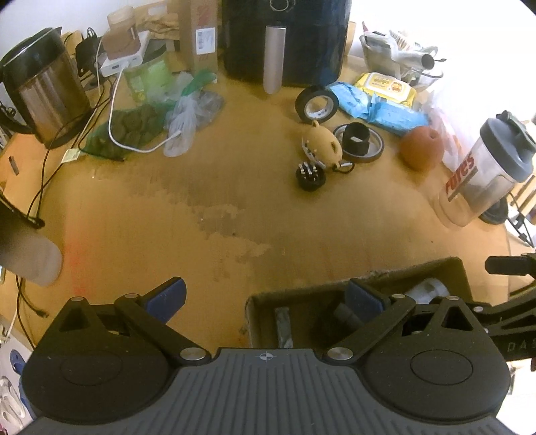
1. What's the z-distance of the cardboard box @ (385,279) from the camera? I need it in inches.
About 8.7 in.
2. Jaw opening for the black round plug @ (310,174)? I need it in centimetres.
Something like 4.3 cm.
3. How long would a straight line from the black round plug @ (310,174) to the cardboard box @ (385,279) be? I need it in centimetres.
Best guess: 17.5 cm.
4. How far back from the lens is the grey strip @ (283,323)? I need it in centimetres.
Its depth is about 24.7 cm.
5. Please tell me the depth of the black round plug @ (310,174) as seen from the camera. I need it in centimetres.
The depth is 33.3 cm.
